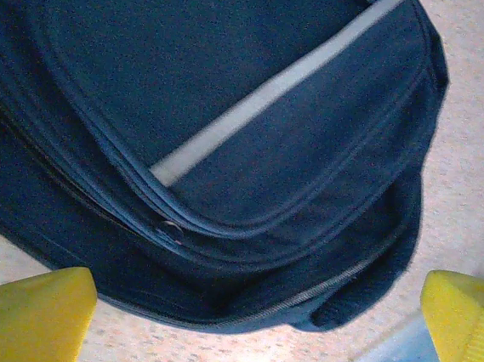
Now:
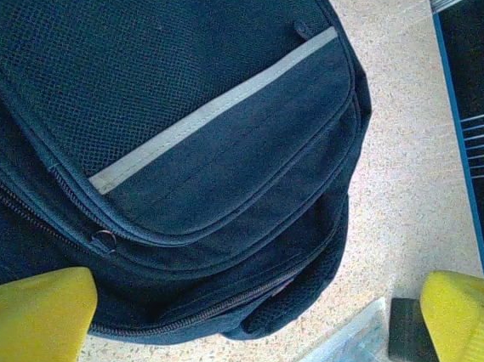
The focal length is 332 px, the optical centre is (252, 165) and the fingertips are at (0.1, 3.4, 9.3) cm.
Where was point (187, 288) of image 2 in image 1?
[254, 280]
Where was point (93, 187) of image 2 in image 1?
[155, 178]
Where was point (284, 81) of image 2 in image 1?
[351, 52]
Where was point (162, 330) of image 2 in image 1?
[231, 322]
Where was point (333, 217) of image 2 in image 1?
[406, 201]
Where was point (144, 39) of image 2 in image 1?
[199, 19]
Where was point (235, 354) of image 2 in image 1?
[302, 343]
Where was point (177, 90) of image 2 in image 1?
[234, 71]
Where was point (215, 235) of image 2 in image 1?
[283, 225]
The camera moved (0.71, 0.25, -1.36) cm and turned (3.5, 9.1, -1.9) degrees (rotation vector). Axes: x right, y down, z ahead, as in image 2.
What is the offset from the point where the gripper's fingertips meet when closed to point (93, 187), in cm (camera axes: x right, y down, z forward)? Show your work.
Match in image 1: (155, 178)
Lens distortion: small
Corrected for the turn = (155, 178) rotated by (-3.5, -9.1, 1.9) degrees = (93, 196)
Shift in y = 196 − 187 = 9 px, too small to triangulate
Estimated depth ≈ 14.2 cm
Right of the camera = (x − centre x) × depth / focal length = (93 − 252) × 14.2 / 332 = -6.8 cm
Down from the camera = (y − centre y) × depth / focal length = (187 − 165) × 14.2 / 332 = 0.9 cm
From the fingertips = (right, down, depth) − fingertips = (-6.8, 0.9, 14.2) − (0.1, 3.4, 9.3) = (-6.9, -2.5, 4.9) cm
Between the fingers? no
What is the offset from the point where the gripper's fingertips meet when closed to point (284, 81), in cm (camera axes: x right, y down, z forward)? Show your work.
Match in image 1: (351, 52)
Lens distortion: small
Corrected for the turn = (351, 52) rotated by (-3.5, -9.1, 1.9) degrees = (298, 80)
Shift in x = 298 − 284 = 14 px
Pixels from centre = 298 − 252 = 46 px
Depth = (focal length × move right − pixels from centre × move ahead) / shift = (332 × 0.71 − 46 × (-1.36)) / 14 = (235.72 − (-62.56)) / 14 = 298.28 / 14 = 21.3 cm
Right of the camera = (x − centre x) × depth / focal length = (284 − 252) × 21.3 / 332 = 2.1 cm
Down from the camera = (y − centre y) × depth / focal length = (81 − 165) × 21.3 / 332 = -5.4 cm
From the fingertips = (right, down, depth) − fingertips = (2.1, -5.4, 21.3) − (0.1, 3.4, 9.3) = (2.0, -8.8, 12.0) cm
Between the fingers? no
